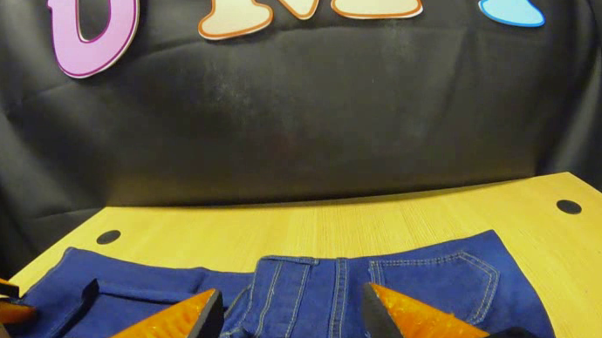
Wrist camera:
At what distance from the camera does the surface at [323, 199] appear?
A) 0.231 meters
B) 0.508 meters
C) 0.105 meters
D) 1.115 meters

B)

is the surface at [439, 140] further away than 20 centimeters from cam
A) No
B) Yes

B)

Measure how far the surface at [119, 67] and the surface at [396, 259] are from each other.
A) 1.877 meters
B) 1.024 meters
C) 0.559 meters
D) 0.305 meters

C)

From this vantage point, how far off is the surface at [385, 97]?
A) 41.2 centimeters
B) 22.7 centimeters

A)

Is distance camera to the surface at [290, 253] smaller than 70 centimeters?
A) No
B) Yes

B)

